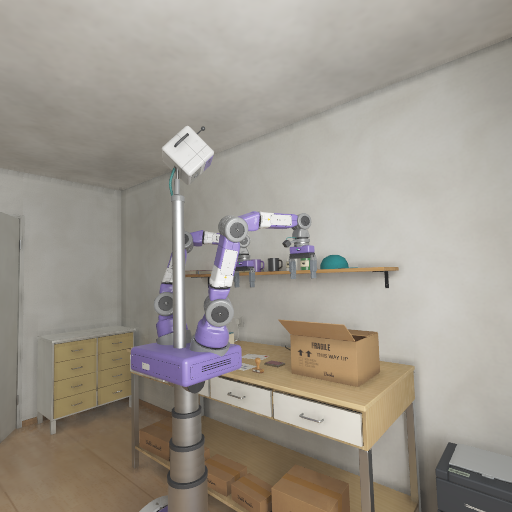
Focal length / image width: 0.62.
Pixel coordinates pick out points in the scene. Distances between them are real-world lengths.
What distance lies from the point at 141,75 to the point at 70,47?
0.341 m

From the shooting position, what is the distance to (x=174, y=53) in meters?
1.591

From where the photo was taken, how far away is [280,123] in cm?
235.3

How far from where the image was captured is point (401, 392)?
1.597 meters

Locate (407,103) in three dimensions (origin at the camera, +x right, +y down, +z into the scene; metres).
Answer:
(0.862, -0.868, 1.845)

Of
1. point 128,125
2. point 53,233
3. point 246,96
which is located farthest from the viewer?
point 53,233

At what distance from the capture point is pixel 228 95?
1.972 metres

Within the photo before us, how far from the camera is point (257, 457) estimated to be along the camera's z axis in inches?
85.47

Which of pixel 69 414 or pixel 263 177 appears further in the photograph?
pixel 69 414

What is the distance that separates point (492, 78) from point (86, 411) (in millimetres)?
4286

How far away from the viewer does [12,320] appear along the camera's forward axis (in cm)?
301.4

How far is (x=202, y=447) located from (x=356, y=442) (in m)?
0.615

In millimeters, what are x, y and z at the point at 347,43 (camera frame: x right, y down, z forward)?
(439, -1020, 1556)

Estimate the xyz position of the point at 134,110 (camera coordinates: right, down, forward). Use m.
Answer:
(-0.793, -0.949, 2.115)

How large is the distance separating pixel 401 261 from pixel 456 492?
1.062 metres

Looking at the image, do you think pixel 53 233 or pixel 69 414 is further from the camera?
pixel 53 233

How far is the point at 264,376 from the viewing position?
165.1 cm

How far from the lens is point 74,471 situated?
234.5 centimetres

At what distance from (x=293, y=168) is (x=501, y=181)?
4.039ft

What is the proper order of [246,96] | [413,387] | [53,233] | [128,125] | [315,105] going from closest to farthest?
[413,387], [246,96], [315,105], [128,125], [53,233]

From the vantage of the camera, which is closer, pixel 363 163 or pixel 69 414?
pixel 363 163

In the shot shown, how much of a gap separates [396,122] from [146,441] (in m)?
2.667

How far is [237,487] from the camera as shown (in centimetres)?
174.4
